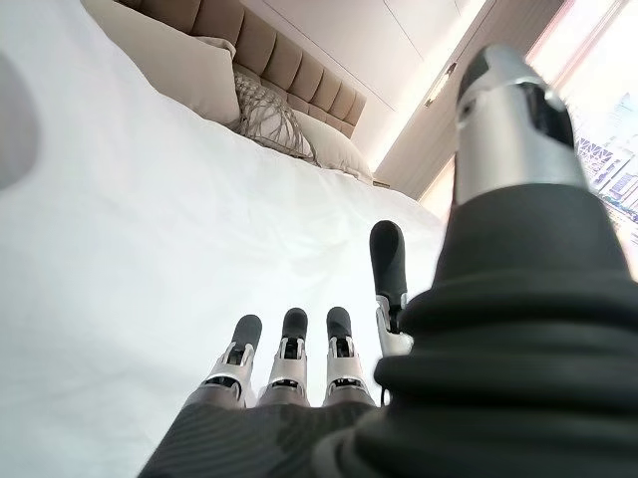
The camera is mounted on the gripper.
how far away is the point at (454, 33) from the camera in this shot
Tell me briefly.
Roughly 2.31 metres from the viewpoint.
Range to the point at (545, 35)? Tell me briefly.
2.26 metres or so.
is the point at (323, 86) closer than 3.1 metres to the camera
yes
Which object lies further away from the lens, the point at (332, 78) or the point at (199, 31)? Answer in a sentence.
The more distant is the point at (332, 78).
